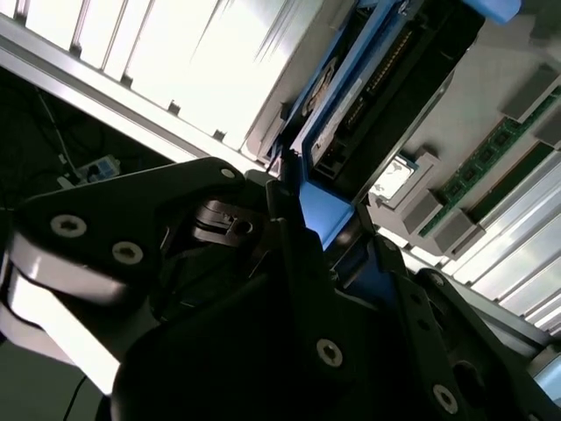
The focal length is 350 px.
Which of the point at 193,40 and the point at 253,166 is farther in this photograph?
the point at 253,166

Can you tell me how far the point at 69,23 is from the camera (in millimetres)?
240

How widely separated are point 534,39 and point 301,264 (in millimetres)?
253

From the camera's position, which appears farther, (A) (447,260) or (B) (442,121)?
(A) (447,260)

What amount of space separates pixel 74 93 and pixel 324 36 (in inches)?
7.55

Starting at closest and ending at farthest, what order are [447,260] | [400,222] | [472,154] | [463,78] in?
[463,78] < [472,154] < [400,222] < [447,260]

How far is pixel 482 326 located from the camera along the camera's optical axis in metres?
0.105

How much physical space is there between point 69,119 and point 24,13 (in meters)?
1.004

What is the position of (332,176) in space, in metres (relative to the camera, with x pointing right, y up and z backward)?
(0.020, 0.012, -0.128)

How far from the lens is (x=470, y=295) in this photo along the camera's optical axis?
0.345 meters

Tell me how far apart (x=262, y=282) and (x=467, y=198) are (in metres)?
0.261

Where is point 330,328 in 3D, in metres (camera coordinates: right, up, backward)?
(0.010, -0.024, -0.070)

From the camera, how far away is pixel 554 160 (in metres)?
0.273

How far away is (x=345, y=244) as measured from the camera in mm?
131

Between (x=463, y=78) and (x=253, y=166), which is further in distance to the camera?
(x=253, y=166)

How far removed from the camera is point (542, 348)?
1.241 ft

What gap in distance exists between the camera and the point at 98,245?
66 millimetres

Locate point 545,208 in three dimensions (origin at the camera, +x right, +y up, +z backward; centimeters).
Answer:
(22.8, 0.0, -29.4)

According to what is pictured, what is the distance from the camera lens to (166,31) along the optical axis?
9.47 inches

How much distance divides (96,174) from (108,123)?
1022mm

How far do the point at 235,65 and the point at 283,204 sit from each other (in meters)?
0.178

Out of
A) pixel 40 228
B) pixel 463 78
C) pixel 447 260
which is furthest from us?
pixel 447 260

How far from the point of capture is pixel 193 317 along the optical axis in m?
0.067
